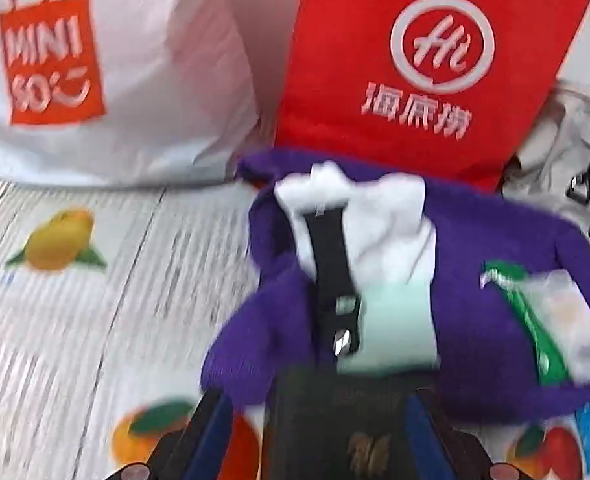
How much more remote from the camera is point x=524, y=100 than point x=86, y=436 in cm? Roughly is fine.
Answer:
Estimated 12 centimetres.
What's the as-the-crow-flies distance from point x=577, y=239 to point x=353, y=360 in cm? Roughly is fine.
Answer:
It's about 30 centimetres.
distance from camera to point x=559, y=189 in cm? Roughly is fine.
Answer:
The camera is 36 centimetres from point x=559, y=189.
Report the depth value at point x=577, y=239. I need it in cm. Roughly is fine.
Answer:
34 centimetres, roughly.
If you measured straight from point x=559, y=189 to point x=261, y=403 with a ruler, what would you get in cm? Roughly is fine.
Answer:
They're about 37 centimetres apart.
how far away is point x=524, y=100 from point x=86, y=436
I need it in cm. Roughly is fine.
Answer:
Around 41 centimetres, point to point.
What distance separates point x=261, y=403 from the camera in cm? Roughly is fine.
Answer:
It's 20 centimetres away.
